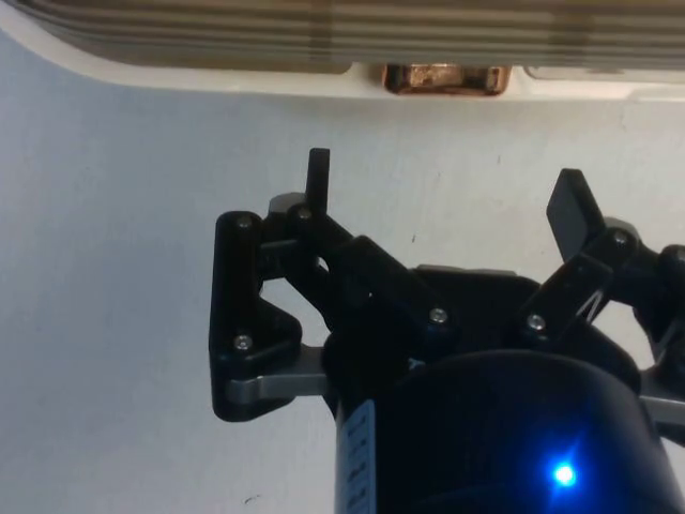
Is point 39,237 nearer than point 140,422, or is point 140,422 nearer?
point 39,237

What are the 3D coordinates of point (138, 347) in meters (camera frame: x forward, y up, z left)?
(0.445, -0.054, 0.140)

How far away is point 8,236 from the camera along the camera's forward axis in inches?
16.00

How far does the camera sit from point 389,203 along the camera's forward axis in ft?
1.33

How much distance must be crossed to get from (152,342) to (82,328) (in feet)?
0.15

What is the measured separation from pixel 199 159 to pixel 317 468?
0.830ft

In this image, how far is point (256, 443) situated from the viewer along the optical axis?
486mm

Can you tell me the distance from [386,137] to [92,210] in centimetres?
18.5

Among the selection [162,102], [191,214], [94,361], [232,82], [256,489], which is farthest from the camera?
[256,489]

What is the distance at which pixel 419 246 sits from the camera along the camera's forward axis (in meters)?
0.42

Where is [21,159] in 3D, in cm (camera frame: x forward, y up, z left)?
(38.6, 6.4, 18.9)

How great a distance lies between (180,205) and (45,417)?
196 millimetres

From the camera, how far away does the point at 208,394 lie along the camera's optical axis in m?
0.47

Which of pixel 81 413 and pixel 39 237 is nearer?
pixel 39 237

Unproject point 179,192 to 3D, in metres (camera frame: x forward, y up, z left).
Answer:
(0.397, 0.046, 0.101)

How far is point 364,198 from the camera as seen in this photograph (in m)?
0.40

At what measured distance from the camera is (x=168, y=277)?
1.385 ft

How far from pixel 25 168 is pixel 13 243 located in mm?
51

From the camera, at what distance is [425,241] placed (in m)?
0.42

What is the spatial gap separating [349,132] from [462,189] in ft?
0.26

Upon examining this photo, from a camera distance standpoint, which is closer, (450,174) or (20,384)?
(450,174)

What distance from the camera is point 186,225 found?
0.41 metres

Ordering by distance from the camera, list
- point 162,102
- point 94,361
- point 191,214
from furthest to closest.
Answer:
point 94,361, point 191,214, point 162,102
